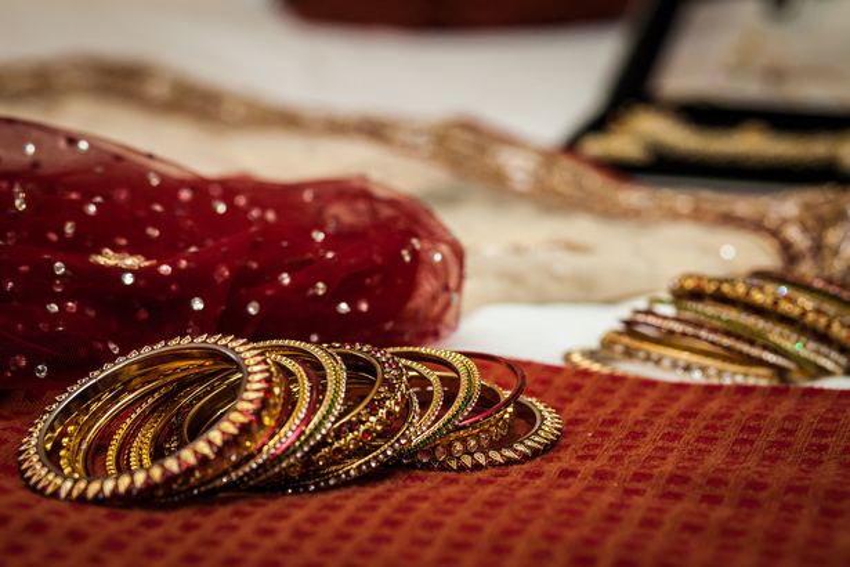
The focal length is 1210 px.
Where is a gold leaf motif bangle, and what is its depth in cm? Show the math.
Position in the image: (178, 463)
Edges: (21, 472), (275, 380)
Span in pixels = sqrt((275 - 21)^2 + (472 - 380)^2) = 270 px
True span: about 7.0 cm
Distance = focal length * true span / span in pixels = 1210 * 7.0 / 270 = 31.4 cm
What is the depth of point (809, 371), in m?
0.435
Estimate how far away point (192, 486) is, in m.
0.307
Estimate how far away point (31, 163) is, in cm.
45.0
